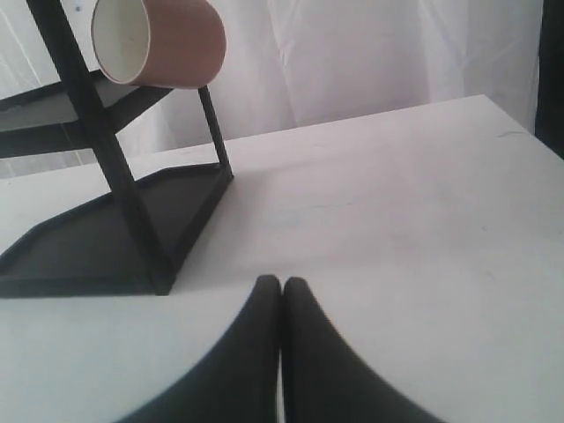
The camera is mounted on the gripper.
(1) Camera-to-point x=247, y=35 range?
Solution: 30.3 inches.
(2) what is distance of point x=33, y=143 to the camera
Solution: 14.4 inches.
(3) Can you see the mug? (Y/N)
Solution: Y.
